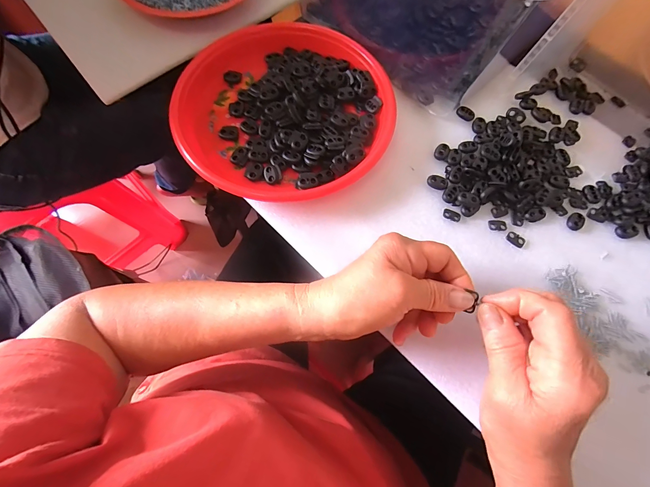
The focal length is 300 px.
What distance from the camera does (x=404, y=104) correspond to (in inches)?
13.92

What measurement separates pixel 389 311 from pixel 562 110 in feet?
1.179

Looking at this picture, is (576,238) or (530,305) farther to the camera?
(576,238)

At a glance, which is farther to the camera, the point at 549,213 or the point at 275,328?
the point at 549,213

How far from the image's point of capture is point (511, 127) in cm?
35.7

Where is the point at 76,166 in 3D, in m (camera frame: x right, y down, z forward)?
(-0.481, -0.148, 0.555)

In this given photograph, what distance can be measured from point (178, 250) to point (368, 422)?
0.913 metres

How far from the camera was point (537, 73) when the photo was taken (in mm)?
385

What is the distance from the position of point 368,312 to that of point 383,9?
397 millimetres

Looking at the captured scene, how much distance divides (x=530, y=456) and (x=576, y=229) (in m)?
0.243

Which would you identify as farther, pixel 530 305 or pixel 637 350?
pixel 637 350

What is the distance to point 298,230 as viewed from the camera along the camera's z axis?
30.9 cm

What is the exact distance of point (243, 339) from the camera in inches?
9.64

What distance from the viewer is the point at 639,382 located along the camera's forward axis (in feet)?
0.920

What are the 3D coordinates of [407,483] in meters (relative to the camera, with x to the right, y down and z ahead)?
(0.093, 0.273, 0.343)

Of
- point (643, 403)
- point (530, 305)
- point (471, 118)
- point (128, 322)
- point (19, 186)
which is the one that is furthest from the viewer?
point (19, 186)

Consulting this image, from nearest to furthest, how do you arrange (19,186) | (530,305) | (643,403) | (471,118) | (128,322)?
(530,305), (128,322), (643,403), (471,118), (19,186)

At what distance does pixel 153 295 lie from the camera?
0.256 meters

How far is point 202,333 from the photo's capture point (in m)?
0.245

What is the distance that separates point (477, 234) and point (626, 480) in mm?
233

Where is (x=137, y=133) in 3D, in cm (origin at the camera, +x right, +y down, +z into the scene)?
(-39.9, -23.2, 61.1)

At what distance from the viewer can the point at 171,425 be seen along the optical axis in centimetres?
19.9

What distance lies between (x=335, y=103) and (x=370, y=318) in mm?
251
